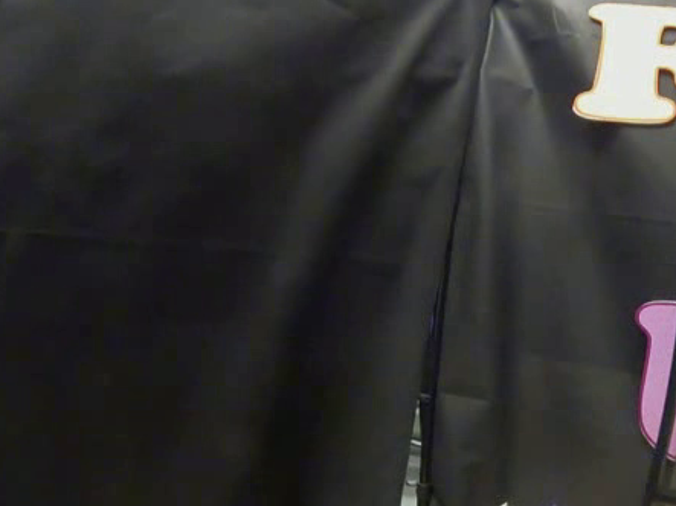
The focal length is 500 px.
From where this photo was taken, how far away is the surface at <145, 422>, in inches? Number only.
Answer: 17.6
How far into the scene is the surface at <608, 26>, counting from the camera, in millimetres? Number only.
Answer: 674
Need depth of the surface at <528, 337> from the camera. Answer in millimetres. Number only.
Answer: 694
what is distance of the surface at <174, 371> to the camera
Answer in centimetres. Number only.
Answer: 47.5
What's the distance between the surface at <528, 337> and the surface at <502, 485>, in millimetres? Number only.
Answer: 293
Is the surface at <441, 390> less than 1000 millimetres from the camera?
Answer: yes
